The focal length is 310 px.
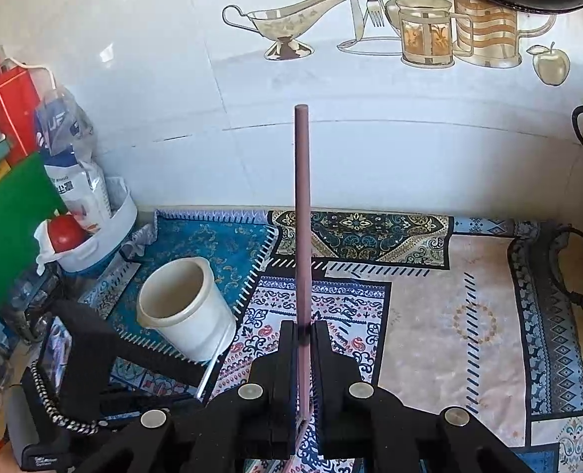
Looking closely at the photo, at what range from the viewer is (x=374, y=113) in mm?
316

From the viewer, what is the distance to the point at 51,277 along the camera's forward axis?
41.6cm

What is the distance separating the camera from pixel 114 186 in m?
0.485

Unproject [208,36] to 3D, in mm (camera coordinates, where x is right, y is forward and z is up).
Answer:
(-98, 300, 238)

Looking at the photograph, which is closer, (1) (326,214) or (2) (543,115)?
(2) (543,115)

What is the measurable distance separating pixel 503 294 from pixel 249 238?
0.376 meters

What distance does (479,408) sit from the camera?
0.742 ft

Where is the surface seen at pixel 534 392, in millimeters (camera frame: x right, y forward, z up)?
(254, 214, -158)

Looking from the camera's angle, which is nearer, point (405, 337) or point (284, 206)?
point (405, 337)

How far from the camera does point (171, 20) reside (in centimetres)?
29.0

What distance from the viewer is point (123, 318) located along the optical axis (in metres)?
0.410

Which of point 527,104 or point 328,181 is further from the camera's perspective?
point 328,181

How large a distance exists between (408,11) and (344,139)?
0.170 meters

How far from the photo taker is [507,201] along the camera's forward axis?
0.318 m

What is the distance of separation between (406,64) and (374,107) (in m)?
0.063

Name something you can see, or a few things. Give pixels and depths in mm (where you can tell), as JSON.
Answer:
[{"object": "white basket", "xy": [103, 239], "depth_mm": 427}, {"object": "maroon chopstick", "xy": [301, 204], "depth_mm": 111}, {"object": "cup", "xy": [182, 309]}, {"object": "green board", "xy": [3, 229]}]

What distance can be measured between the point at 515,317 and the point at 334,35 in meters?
0.373

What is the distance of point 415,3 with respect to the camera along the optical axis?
215mm
